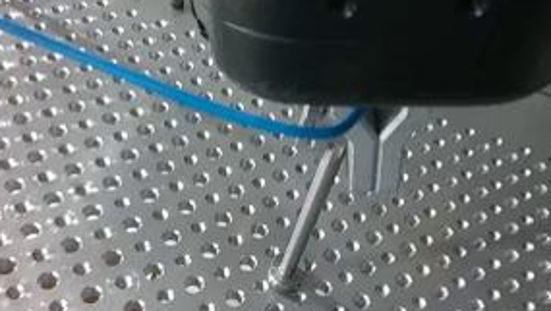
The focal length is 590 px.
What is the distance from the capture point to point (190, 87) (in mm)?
367

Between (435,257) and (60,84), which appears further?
(60,84)

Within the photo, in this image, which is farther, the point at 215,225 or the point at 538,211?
the point at 538,211

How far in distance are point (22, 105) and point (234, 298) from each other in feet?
0.52

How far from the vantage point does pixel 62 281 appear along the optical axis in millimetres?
276

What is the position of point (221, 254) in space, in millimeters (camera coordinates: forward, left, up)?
(297, 27, -49)

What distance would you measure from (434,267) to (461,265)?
1.7 cm

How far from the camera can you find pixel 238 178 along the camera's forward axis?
0.33m

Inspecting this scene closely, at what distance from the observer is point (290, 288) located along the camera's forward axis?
0.956ft

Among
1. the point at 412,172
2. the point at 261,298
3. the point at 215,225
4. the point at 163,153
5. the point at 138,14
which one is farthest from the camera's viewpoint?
the point at 138,14

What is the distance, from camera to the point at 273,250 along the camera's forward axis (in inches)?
12.05

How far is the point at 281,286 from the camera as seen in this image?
29.1 centimetres

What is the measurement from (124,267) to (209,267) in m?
0.04

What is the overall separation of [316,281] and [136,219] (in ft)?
0.31

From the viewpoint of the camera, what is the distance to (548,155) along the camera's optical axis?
388 millimetres

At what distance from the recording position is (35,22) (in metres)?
0.38

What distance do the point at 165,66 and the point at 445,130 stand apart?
0.19 meters

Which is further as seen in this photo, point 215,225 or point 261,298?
point 215,225

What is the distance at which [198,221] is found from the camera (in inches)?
12.13

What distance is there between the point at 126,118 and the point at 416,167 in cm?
17.5

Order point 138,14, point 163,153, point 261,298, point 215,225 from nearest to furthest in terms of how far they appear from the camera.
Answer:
point 261,298, point 215,225, point 163,153, point 138,14

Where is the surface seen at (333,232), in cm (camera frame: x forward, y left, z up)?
(31.7, -3.1, -4.2)

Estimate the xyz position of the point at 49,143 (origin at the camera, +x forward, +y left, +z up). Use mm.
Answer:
(323, 118, 6)
